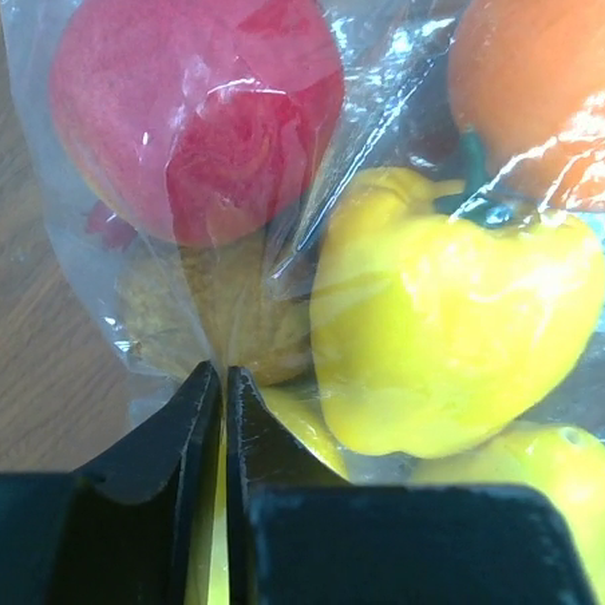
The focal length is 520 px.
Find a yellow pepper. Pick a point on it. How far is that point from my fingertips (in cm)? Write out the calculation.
Where the fingertips would meet: at (224, 374), depth ≈ 14.8 cm
Yellow pepper: at (451, 320), depth ≈ 12.1 cm
Forward = object depth − fingertip depth = 12.1 − 14.8 = -2.7 cm
Right of the fingertips ≈ 5.4 cm
Down from the fingertips ≈ -1.7 cm
Distance = √(forward² + right² + down²) = √((-2.7)² + 5.4² + (-1.7)²) = 6.3 cm
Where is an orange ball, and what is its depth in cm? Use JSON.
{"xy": [561, 55], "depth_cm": 11.4}
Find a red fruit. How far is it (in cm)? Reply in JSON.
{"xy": [196, 82], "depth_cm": 12.0}
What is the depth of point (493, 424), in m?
0.13
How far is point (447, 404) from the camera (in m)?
0.13
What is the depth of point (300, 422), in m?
0.15
